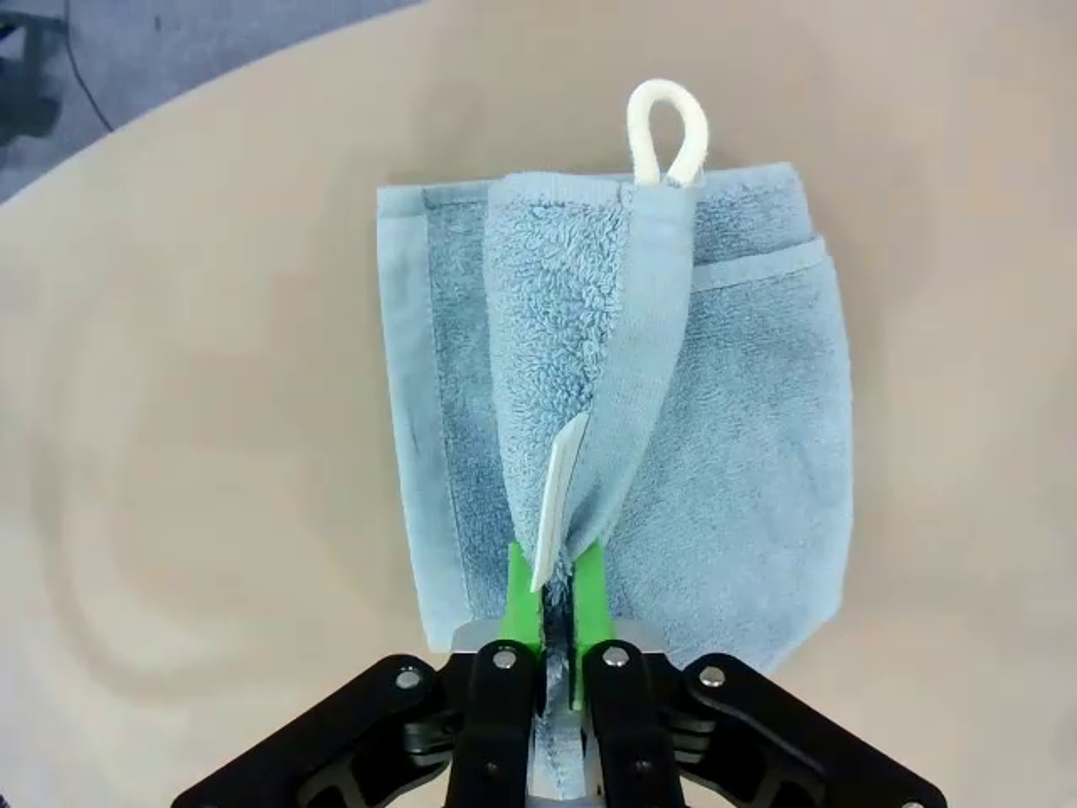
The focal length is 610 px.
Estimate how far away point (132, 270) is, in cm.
21.6
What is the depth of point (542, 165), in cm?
20.5
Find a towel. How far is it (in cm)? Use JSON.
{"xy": [667, 312], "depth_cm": 12.8}
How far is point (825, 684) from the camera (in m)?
0.26
